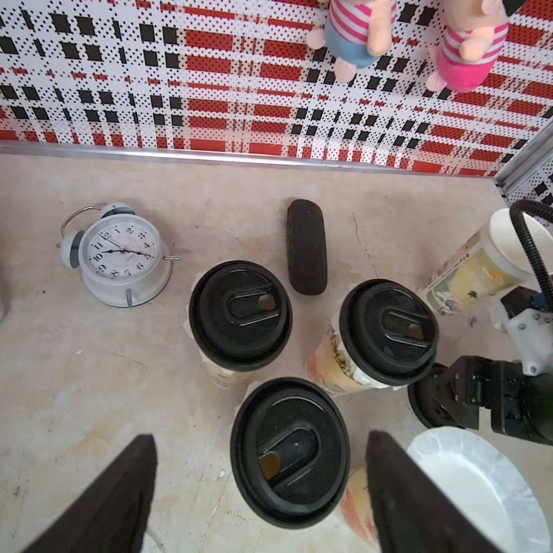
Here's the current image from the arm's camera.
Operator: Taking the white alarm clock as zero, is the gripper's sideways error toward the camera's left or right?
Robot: Right
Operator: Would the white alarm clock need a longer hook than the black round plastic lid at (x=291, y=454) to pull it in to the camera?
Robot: Yes
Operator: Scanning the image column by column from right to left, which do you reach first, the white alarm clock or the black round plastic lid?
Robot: The black round plastic lid
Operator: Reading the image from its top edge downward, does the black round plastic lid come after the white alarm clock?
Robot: Yes
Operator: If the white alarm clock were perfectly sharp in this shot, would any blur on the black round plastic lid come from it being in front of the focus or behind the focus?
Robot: In front of the focus
